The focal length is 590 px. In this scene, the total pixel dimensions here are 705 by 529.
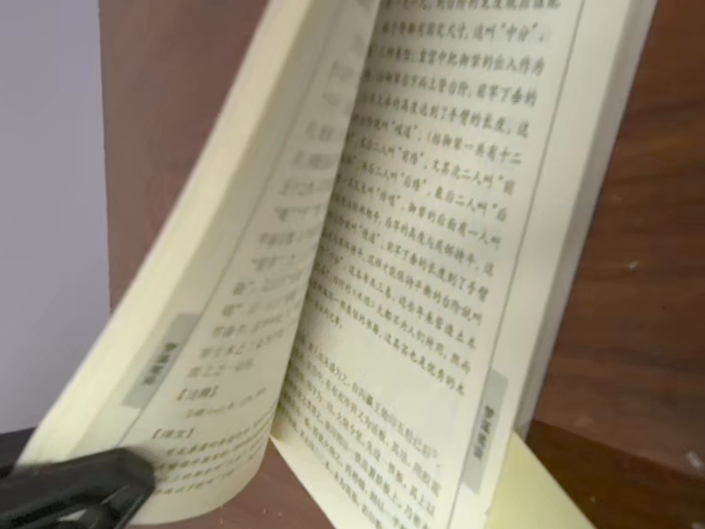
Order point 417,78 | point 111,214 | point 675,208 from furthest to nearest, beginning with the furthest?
point 111,214, point 417,78, point 675,208

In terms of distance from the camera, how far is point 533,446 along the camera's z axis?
13.7cm

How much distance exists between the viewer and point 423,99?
161 mm

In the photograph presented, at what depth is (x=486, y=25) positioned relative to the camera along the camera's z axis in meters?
0.145

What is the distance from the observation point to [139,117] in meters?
0.432

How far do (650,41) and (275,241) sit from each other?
0.085m

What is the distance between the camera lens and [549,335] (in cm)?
13.3

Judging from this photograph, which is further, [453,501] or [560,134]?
[453,501]

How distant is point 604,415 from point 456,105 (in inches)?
2.95

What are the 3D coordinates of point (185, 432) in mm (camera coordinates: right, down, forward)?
(-48, 45, 162)

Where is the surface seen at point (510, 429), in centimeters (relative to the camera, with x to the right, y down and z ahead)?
(3.6, 3.6, 13.9)

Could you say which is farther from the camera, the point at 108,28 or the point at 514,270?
the point at 108,28

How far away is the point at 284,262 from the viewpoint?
0.503 feet

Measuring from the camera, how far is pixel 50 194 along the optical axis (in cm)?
54.9

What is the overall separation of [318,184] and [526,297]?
5.5 cm

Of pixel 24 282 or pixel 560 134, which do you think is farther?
pixel 24 282

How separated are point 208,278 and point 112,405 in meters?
0.040

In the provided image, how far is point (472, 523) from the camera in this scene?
14.8cm

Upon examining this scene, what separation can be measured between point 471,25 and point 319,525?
0.162m

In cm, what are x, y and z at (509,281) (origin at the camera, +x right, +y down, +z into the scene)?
(3.5, 0.4, 13.9)

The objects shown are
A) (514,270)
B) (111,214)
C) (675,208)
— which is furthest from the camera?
(111,214)

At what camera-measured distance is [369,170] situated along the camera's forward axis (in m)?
0.181

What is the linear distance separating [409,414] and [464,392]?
0.075ft
